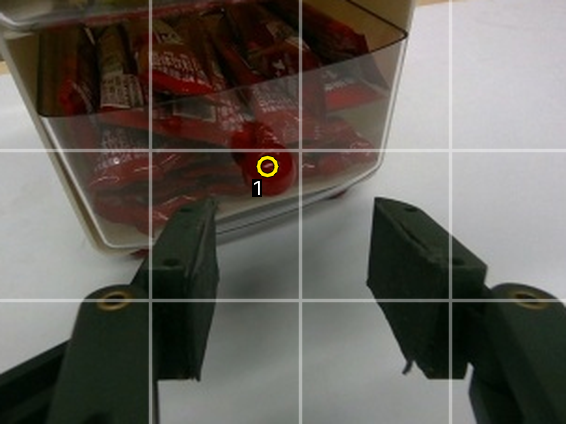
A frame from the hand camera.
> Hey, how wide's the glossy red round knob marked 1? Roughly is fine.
15mm
